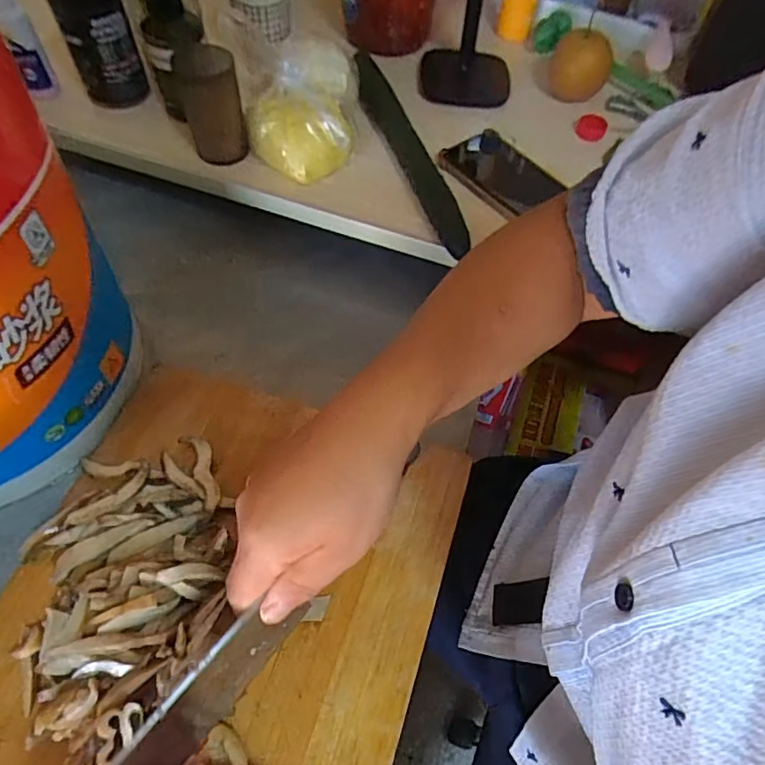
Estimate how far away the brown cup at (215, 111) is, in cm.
49.2
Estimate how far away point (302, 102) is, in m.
0.47
